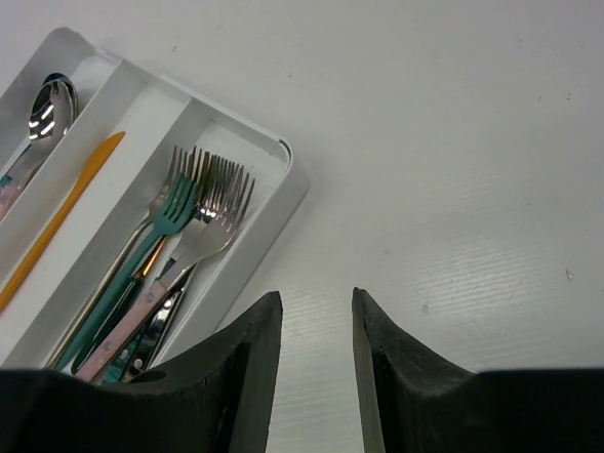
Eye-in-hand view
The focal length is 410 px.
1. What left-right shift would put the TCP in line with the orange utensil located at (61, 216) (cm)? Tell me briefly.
Around 21.7 cm to the left.
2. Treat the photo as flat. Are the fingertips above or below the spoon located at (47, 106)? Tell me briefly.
The fingertips appear below the spoon located at (47, 106) in the photo.
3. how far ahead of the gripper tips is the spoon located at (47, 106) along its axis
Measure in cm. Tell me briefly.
22.5 cm forward.
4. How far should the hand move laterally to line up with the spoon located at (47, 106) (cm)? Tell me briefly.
Probably 22.8 cm to the left.
